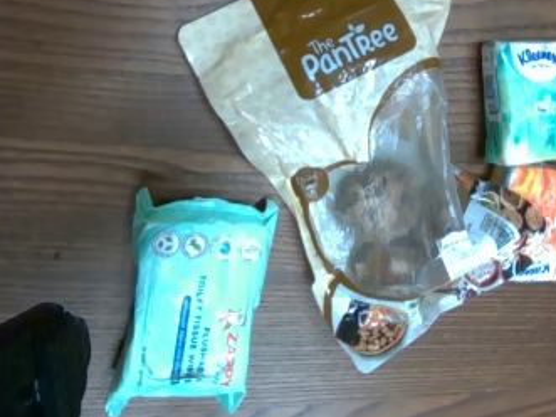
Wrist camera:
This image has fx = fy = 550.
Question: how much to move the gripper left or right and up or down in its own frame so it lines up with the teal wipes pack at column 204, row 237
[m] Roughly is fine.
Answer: Move 0.07 meters left and 0.10 meters down.

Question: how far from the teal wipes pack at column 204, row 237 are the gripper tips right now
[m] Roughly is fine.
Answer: approx 0.21 meters

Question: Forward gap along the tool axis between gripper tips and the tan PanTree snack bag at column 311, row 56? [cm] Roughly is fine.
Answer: Roughly 21 centimeters.

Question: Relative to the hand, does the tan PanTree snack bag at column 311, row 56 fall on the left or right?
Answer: Going by the photo, left.

